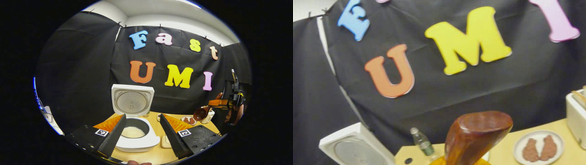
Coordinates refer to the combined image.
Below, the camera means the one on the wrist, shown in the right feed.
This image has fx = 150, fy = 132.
Out of the wooden spoon @ (474, 137) and the surface at (373, 102), the one further from the camera is the surface at (373, 102).
In the real scene, the wooden spoon @ (474, 137) and the surface at (565, 151) are separated by 0.561 metres, point to point.
Between the surface at (404, 73) and the surface at (482, 70), the nearer to the camera turns out to be the surface at (482, 70).
The estimated distance from the surface at (404, 73) to the surface at (458, 54) is 0.315 metres.
The depth of the surface at (353, 15) is 0.787 metres.
The surface at (565, 151) appears at a camera distance of 0.340 metres.
The vector from the surface at (373, 102) to the surface at (353, 15) has a length of 0.674 metres.
